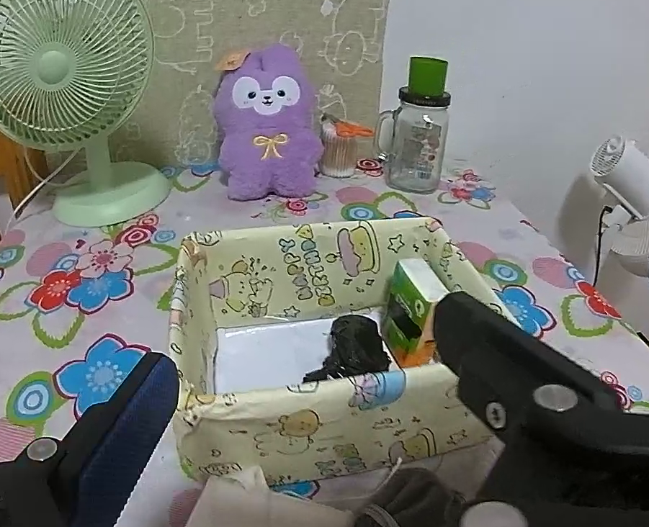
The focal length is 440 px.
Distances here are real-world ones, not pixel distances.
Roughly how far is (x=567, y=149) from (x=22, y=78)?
36.02 inches

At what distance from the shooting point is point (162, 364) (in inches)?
4.28

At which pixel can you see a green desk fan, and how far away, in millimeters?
(65, 68), 360 millimeters

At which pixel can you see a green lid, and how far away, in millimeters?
(428, 78), 532 millimeters

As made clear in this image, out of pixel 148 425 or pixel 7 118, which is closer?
pixel 148 425

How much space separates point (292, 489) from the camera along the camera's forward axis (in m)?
0.252

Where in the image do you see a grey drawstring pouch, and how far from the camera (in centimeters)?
(404, 515), 20.1 centimeters

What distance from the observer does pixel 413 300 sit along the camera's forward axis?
306 mm

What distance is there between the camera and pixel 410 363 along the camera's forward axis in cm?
32.3

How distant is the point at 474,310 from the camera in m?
0.092

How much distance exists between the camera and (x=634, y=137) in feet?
2.591

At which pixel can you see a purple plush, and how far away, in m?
(267, 132), 0.549 m

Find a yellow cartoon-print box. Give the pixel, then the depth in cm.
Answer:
(324, 421), 21.0 cm

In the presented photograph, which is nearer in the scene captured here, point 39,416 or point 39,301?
point 39,416

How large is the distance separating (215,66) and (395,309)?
471 millimetres

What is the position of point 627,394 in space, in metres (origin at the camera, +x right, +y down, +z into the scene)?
(0.256, 0.118, 0.304)

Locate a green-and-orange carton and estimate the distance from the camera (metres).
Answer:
(410,314), 0.310 metres

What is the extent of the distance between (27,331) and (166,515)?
0.234m

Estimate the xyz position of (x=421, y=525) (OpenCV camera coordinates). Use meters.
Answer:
(0.048, 0.137, 0.197)

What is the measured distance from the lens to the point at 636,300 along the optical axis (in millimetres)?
1127

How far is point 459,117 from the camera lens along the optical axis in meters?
0.710

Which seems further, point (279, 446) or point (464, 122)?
point (464, 122)

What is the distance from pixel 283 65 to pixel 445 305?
1.854ft
